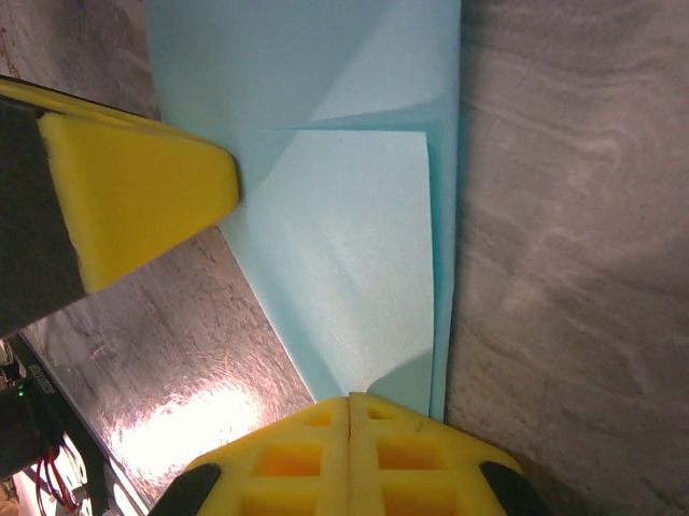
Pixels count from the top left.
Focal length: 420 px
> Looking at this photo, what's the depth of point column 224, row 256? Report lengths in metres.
0.119 m
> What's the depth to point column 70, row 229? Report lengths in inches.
3.1 in
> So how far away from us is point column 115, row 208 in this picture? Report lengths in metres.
0.083 m
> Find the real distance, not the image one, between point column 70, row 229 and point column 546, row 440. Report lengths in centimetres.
9.2 cm
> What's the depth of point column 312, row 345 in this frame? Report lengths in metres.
0.099 m
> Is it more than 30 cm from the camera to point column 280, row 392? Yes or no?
no
